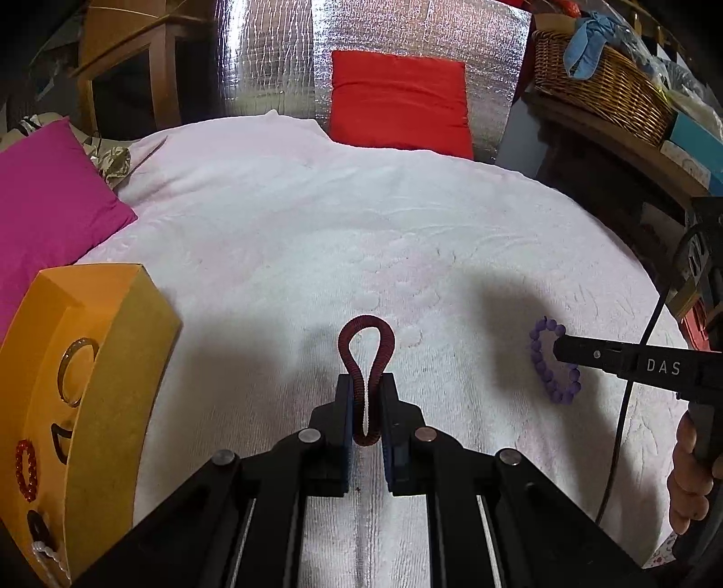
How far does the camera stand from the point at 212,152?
1.297 ft

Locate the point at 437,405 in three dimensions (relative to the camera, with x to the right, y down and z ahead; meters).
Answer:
(0.048, 0.060, 0.163)

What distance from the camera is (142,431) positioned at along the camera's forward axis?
0.410ft

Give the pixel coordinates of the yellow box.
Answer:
(113,385)

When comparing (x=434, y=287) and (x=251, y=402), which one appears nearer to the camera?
(x=251, y=402)

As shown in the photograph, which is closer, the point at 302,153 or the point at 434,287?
the point at 434,287

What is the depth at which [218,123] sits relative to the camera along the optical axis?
430 millimetres

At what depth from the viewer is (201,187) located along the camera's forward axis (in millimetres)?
383

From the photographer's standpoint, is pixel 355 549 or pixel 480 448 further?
pixel 480 448

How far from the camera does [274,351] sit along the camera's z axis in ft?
0.604

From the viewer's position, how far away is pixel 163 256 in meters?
0.245

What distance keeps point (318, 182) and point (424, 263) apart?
224 millimetres

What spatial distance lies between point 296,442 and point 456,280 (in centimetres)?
20.5

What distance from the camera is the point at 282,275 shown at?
0.760 ft

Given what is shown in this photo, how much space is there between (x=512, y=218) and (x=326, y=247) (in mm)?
278

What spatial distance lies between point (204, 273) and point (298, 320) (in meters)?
0.112

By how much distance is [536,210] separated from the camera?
387 mm

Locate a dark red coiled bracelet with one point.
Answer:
(367,348)

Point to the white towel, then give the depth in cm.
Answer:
[316, 225], 28.2 cm

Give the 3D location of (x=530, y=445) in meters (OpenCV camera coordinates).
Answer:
(0.112, 0.089, 0.143)
